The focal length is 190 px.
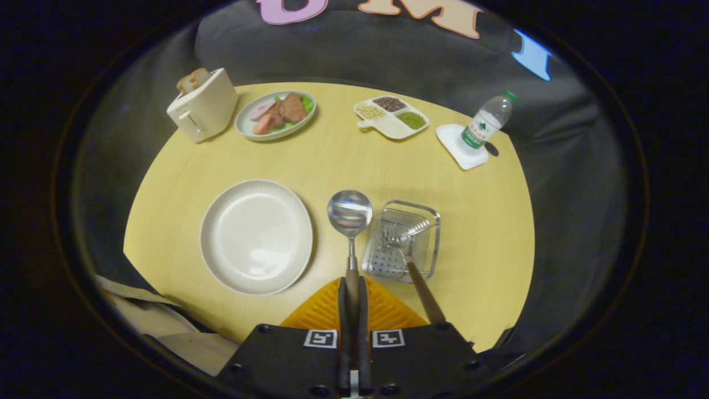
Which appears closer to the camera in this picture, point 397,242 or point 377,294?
point 377,294

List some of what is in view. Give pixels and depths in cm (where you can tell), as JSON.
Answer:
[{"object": "tabletop", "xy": [328, 159], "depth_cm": 36.5}, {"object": "wire cutlery holder", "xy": [403, 241]}]

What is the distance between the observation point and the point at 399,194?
0.339m

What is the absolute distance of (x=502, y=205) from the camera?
344 millimetres

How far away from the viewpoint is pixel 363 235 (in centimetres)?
30.1

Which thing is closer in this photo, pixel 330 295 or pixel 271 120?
pixel 330 295

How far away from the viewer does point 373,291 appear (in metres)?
0.114

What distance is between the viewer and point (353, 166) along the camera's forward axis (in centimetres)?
36.0

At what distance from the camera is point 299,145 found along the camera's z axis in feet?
1.240

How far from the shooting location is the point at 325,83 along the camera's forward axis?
0.548 m

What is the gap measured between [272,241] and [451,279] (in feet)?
1.047

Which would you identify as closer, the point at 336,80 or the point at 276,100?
the point at 276,100

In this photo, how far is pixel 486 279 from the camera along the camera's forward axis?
0.883ft

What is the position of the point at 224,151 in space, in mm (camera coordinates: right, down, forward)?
(-317, -138, 363)

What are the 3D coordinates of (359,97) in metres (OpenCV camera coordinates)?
(0.013, -0.342, 0.473)

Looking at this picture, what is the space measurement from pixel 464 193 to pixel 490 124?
0.601 feet

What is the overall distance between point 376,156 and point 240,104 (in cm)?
49.6

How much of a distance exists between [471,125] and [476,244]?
0.953ft
